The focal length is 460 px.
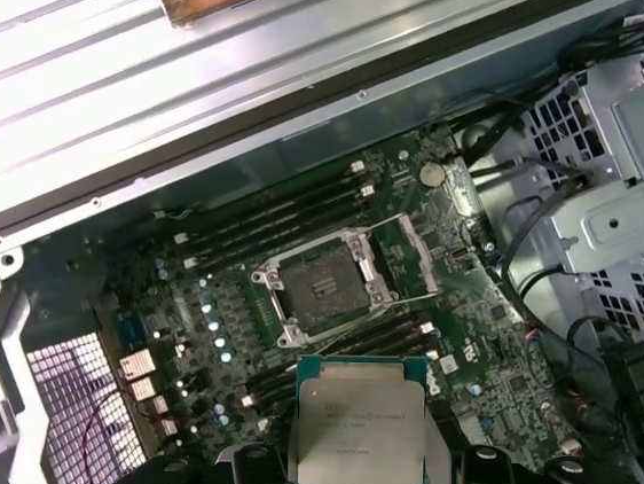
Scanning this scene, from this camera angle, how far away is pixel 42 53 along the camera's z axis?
1.307 feet

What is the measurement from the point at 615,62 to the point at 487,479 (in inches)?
11.51

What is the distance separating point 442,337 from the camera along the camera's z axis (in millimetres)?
362

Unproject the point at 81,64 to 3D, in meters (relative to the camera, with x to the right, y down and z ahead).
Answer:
(-0.209, -0.154, 0.397)

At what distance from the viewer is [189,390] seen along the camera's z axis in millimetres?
358

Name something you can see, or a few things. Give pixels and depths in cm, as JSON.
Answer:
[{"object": "socket", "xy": [323, 285], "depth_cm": 36.2}]

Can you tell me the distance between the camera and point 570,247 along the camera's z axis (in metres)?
0.281

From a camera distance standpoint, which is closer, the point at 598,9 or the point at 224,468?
the point at 224,468

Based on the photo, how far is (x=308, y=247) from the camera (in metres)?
0.364

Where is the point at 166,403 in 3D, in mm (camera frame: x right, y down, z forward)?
(-119, 124, 351)

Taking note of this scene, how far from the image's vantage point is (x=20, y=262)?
0.221 m

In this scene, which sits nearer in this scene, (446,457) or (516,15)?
(446,457)

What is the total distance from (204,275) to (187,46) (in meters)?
0.200

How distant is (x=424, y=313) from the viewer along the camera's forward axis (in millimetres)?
344

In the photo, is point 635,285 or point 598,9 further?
point 635,285

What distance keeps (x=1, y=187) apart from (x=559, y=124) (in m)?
0.457

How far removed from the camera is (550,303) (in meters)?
0.374

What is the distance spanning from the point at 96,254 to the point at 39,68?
201 millimetres
